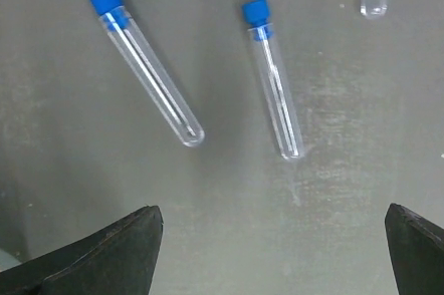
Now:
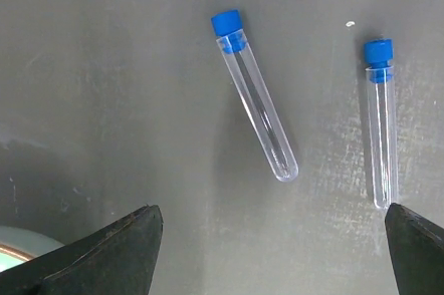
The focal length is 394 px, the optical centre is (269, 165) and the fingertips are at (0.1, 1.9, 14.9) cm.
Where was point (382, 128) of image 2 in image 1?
[275, 83]
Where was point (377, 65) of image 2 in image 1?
[256, 24]
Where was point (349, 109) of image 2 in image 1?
[240, 70]
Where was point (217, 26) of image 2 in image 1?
[97, 5]
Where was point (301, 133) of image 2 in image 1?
[200, 99]
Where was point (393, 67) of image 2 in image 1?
[272, 24]
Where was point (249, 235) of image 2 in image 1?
[171, 204]
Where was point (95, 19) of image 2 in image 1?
out of view
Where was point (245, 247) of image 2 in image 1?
[170, 216]
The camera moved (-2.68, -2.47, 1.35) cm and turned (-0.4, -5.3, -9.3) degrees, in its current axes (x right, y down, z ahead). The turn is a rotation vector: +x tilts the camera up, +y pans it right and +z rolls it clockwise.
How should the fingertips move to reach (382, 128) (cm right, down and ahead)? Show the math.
Match in image 1: (275, 83)
Lens distortion: small
With the camera's turn undone = (275, 83) rotated by (0.4, 5.3, 9.3) degrees = (325, 85)
Disparity in x = 325 − 382 = -57 px
Pixels from centre = 325 − 269 = 56 px
Depth = (focal length × move right − pixels from centre × move ahead) ÷ disparity = (394 × (-2.68) − 56 × 1.35) ÷ (-57) = (-1055.92 − 75.6) ÷ (-57) = -1131.52 ÷ (-57) = 19.9 cm
Right of the camera = (x − centre x) × depth ÷ focal length = (382 − 269) × 19.9 ÷ 394 = 5.7 cm
Down from the camera = (y − centre y) × depth ÷ focal length = (128 − 165) × 19.9 ÷ 394 = -1.9 cm
From the fingertips = (right, down, depth) − fingertips = (5.7, -1.9, 19.9) − (0.1, 1.9, 14.9) = (5.6, -3.8, 5.0) cm
Between the fingers? no
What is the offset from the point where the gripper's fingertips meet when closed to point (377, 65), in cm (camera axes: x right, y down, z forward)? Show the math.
Match in image 1: (256, 24)
Lens distortion: small
With the camera's turn undone = (256, 24) rotated by (0.4, 5.3, 9.3) degrees = (316, 23)
Disparity in x = 316 − 377 = -61 px
Pixels from centre = 316 − 269 = 47 px
Depth = (focal length × move right − pixels from centre × move ahead) ÷ disparity = (394 × (-2.68) − 47 × 1.35) ÷ (-61) = (-1055.92 − 63.45) ÷ (-61) = -1119.37 ÷ (-61) = 18.4 cm
Right of the camera = (x − centre x) × depth ÷ focal length = (377 − 269) × 18.4 ÷ 394 = 5.0 cm
Down from the camera = (y − centre y) × depth ÷ focal length = (65 − 165) × 18.4 ÷ 394 = -4.7 cm
From the fingertips = (right, down, depth) − fingertips = (5.0, -4.7, 18.4) − (0.1, 1.9, 14.9) = (4.9, -6.6, 3.5) cm
Between the fingers? no
